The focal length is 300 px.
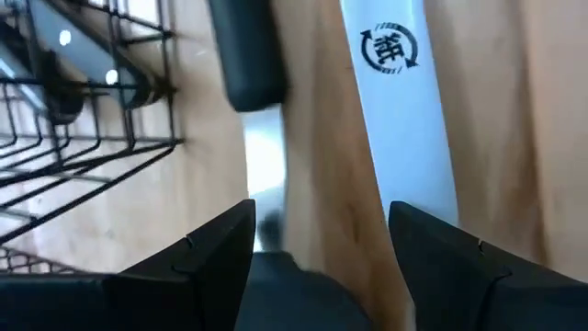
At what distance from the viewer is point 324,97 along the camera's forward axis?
12.2 centimetres

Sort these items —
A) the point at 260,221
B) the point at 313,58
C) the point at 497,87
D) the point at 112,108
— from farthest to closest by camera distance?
the point at 112,108
the point at 260,221
the point at 313,58
the point at 497,87

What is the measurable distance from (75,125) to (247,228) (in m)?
0.16

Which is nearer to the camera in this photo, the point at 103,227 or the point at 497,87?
the point at 497,87

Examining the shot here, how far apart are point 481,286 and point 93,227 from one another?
0.22m

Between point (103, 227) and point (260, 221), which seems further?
point (103, 227)

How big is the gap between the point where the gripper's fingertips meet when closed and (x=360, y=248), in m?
0.03

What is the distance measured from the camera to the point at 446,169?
9.9 centimetres

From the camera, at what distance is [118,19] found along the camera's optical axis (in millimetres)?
154

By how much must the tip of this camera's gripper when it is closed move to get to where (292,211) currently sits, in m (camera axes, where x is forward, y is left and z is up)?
(0.028, 0.012, -0.001)

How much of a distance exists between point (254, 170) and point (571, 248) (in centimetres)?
12.3

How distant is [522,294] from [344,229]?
0.263ft

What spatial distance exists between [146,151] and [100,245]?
9.0 cm

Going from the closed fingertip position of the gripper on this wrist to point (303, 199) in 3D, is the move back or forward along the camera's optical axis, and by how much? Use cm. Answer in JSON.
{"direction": "forward", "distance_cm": 2.5}

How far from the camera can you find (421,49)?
9.1 centimetres

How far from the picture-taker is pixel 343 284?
0.441 ft

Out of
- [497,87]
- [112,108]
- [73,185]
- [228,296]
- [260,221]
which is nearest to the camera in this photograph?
[228,296]

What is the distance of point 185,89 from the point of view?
14.8 cm

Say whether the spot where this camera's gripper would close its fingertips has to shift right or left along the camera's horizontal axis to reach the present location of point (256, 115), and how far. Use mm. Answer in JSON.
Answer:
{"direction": "left", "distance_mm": 28}

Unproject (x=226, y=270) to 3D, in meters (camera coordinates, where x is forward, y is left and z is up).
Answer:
(0.075, 0.018, -0.026)

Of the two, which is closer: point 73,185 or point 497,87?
point 497,87

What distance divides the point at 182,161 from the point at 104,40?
6.9 cm

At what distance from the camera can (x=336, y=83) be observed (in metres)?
0.12

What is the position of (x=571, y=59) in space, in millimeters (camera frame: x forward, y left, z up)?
(90, -84, 33)

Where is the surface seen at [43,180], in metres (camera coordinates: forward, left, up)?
(0.207, 0.177, -0.009)

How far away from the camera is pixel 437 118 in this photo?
96 mm

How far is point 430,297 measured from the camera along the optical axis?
0.261 ft
